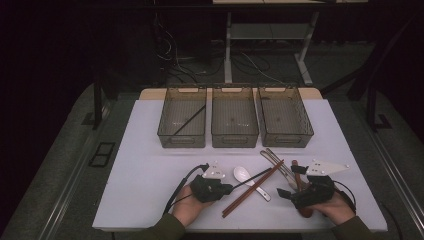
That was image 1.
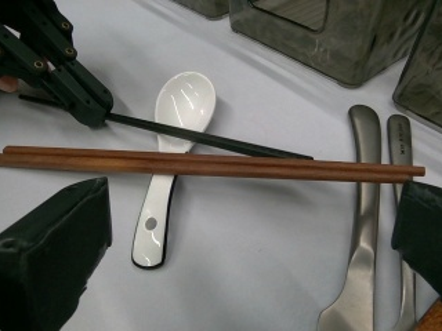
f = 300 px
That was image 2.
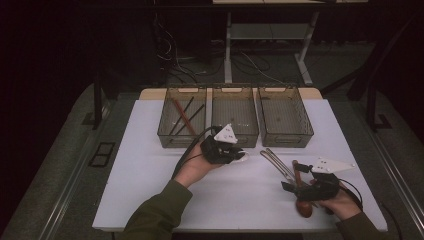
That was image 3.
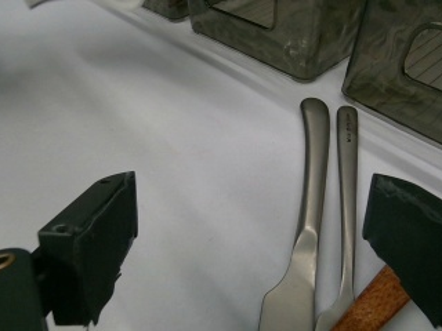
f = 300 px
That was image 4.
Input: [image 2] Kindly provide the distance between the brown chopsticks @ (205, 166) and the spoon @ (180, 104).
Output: 0.068 m
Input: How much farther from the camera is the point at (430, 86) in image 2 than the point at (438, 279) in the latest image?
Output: 0.106 m
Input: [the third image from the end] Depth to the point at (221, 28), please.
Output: 0.306 m
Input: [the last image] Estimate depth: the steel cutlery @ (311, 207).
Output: 0.152 m
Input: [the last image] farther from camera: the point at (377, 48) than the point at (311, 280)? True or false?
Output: True
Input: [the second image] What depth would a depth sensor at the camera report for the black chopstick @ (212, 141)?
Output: 0.179 m
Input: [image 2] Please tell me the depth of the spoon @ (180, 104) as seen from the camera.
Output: 0.206 m
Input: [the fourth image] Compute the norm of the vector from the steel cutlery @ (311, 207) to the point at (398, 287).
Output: 0.050 m
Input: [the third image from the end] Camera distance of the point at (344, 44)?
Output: 0.203 m
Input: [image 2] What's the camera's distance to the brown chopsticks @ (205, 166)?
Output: 0.157 m
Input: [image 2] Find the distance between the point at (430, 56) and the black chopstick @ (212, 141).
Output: 0.132 m
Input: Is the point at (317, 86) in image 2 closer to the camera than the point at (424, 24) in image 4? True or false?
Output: False
